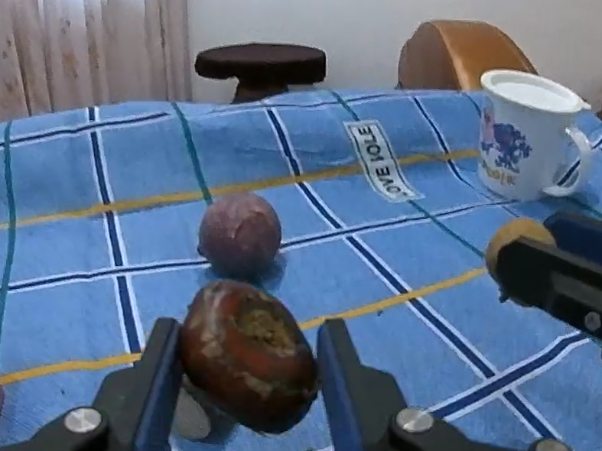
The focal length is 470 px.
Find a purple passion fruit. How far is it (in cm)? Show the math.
Position in the image: (240, 234)
Edge pixels: (198, 227), (281, 243)
Span in the image = √((281 - 198)² + (243 - 227)²) = 85 px
True span ≈ 4.9 cm
Distance from the camera = focal length · true span / span in the image = 470 · 4.9 / 85 = 27.1 cm
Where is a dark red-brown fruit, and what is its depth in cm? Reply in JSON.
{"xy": [248, 367], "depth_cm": 10.3}
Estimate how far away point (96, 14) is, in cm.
168.1
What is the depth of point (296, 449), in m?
0.173
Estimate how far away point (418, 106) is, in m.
0.435
